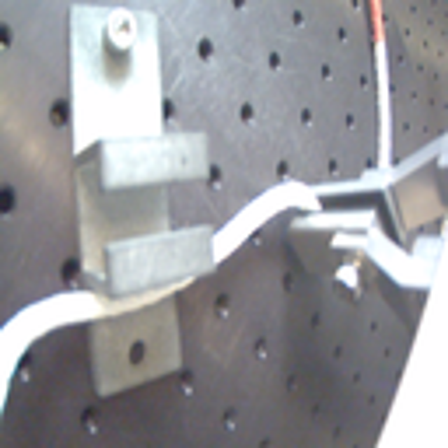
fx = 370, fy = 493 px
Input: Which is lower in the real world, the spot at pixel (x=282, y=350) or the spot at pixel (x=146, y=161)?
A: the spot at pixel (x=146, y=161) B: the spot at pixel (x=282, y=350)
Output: B
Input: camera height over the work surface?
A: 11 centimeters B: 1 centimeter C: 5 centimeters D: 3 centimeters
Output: A
